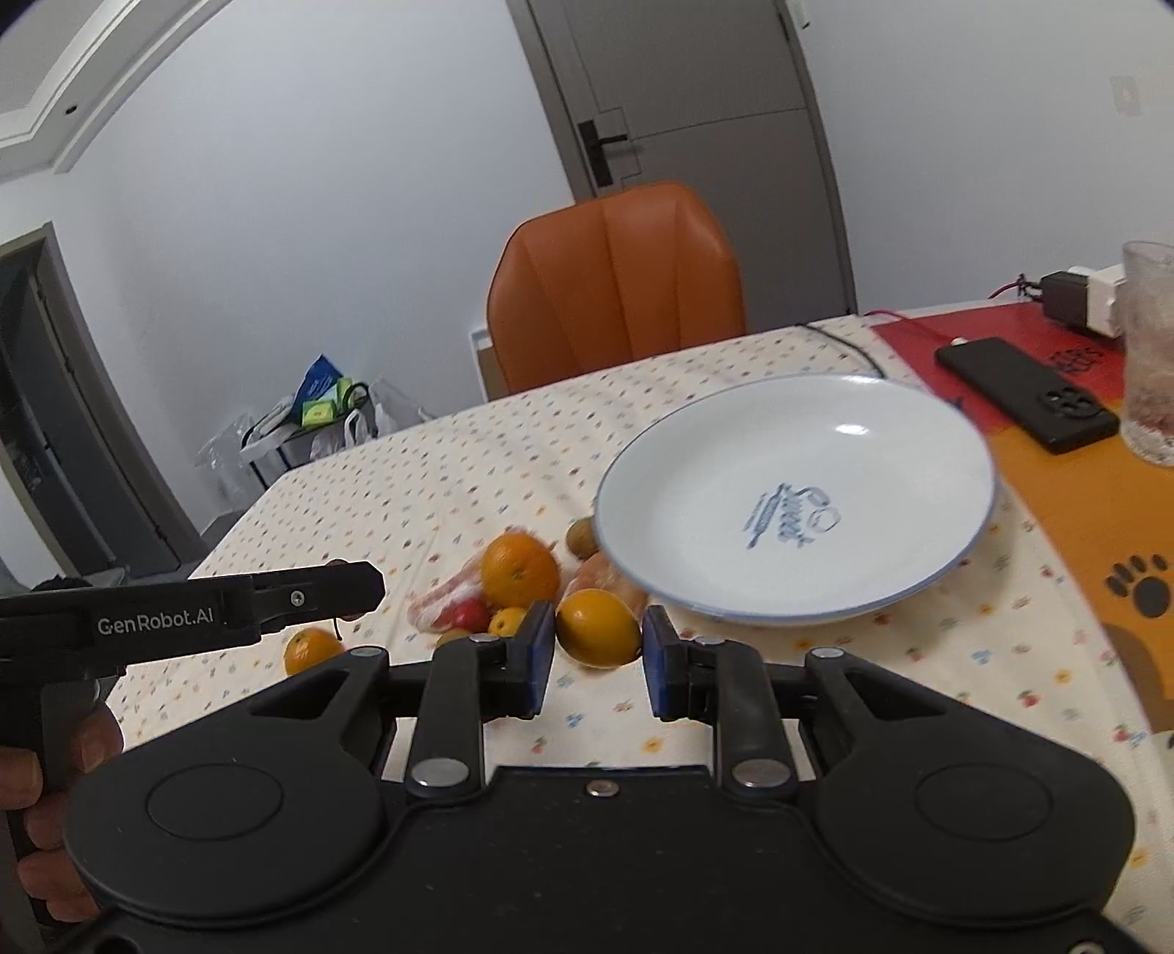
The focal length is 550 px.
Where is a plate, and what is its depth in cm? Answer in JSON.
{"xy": [800, 498], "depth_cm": 29.4}
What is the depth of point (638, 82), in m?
1.441
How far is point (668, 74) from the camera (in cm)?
141.9
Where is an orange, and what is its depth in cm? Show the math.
Pixel: (519, 571)
Opposite edges: (480, 569), (559, 569)
Apparent size = 559 − 480 = 79 px
True size ≈ 4.1 cm
Depth = focal length × true size ÷ apparent size = 550 × 4.1 ÷ 79 = 28.5 cm
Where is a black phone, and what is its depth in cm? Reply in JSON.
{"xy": [1065, 419], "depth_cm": 26.1}
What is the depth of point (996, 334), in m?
0.401
